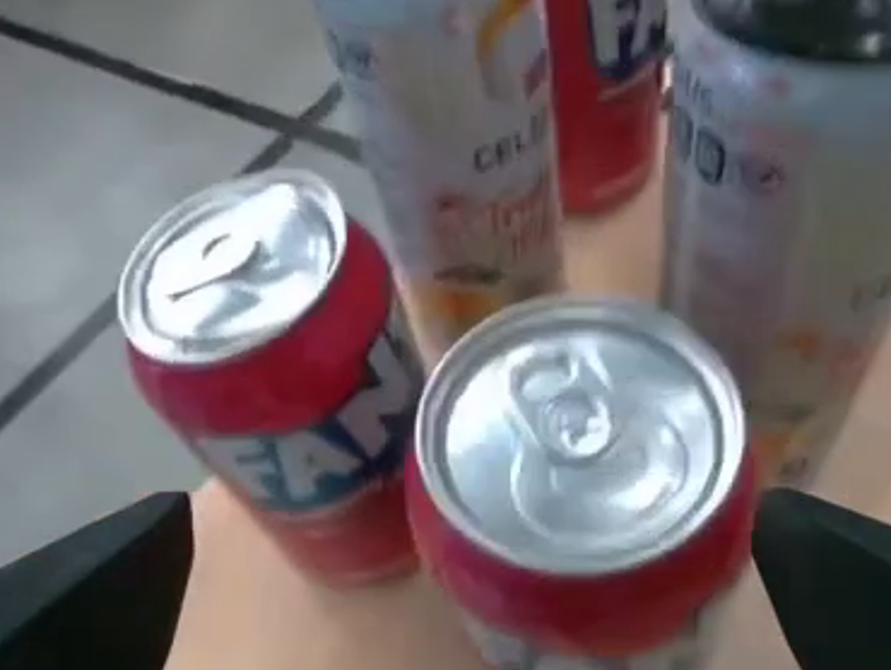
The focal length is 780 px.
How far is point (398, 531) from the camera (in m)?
0.22
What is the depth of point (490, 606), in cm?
13.0
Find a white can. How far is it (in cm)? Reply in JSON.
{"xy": [429, 15], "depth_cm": 17.3}
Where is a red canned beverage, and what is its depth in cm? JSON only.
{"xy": [263, 321], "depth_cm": 16.0}
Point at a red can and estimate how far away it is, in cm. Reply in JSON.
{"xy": [622, 15], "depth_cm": 25.0}
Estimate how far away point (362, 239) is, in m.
0.18
